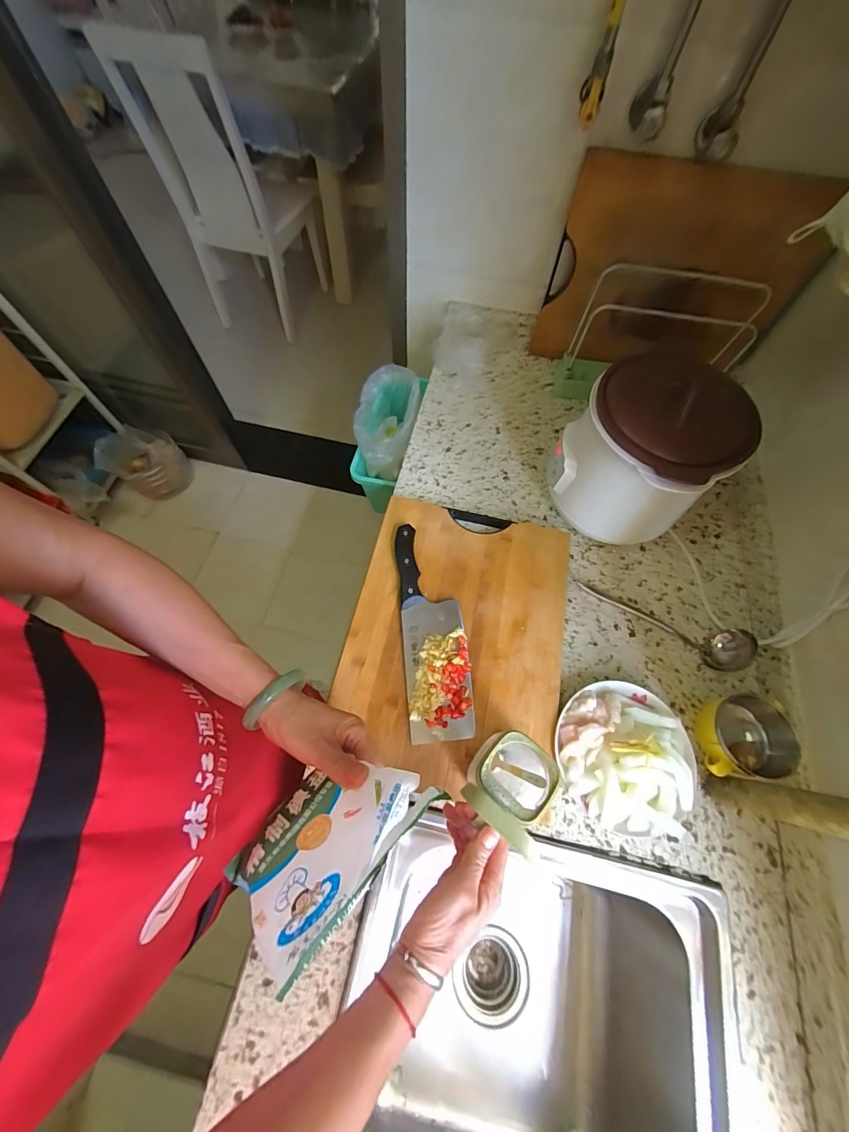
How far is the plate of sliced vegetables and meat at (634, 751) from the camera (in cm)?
46.9
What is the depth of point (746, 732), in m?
0.442
